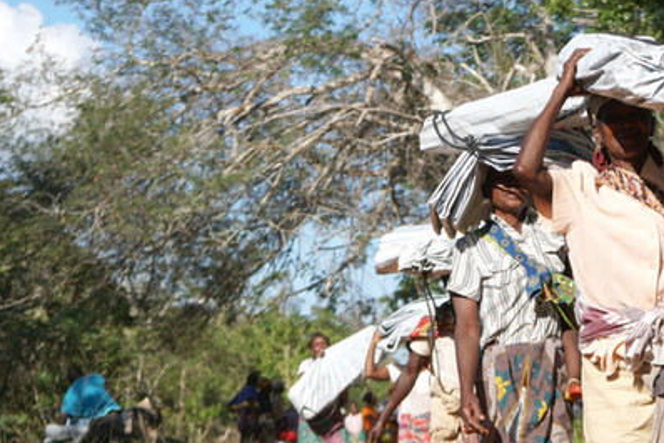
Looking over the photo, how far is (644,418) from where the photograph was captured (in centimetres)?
479

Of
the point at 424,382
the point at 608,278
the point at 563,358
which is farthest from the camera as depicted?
the point at 424,382

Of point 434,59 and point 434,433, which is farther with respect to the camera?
point 434,59

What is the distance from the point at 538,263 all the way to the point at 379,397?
2135 centimetres

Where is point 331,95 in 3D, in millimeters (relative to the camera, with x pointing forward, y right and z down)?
(17618, -5, -1639)

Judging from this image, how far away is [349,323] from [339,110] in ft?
12.0

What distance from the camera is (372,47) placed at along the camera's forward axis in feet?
56.3

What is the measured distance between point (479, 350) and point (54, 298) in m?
10.3

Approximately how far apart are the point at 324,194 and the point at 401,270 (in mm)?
8757

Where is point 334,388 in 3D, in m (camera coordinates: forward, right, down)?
(12.49, 0.02, 1.56)

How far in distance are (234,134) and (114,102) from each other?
1.53 m

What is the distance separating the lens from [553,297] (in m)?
6.32

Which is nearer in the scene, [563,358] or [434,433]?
[563,358]

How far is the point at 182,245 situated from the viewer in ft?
55.3

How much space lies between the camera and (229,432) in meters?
23.0

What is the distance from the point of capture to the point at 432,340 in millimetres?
9153

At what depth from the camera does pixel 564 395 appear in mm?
6247

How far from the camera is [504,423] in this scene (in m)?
6.22

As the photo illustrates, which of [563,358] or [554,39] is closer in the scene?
[563,358]

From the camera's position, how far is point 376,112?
57.4 ft

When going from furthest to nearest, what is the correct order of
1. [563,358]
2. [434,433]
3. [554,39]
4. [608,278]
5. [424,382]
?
[554,39] > [424,382] > [434,433] > [563,358] > [608,278]

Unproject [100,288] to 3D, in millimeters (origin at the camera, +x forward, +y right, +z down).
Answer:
(16607, -2800, 828)

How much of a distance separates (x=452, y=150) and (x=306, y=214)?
460 inches
